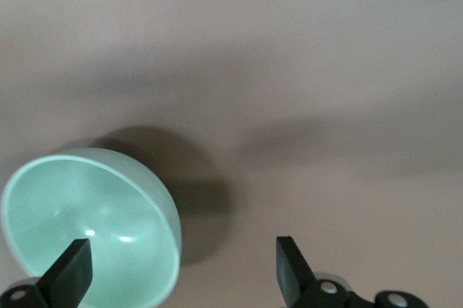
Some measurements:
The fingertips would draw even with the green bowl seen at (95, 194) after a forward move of 9 centimeters.
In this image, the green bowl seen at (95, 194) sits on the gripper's left.
